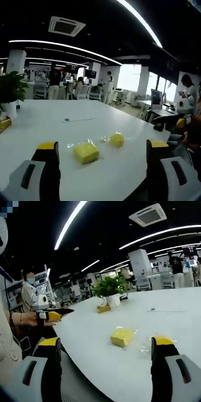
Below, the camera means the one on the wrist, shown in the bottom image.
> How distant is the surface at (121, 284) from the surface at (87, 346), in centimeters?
Estimated: 68.9 centimeters.
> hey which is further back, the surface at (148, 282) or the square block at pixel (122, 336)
The surface at (148, 282) lies farther out.
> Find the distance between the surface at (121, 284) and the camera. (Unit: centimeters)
Looks like 89.8 centimeters.
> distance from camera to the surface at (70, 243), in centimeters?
I'd estimate 268.7 centimeters.
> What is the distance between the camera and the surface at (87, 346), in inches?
Approximately 17.2 inches.
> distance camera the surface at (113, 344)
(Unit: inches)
Somewhere near 15.5 inches.
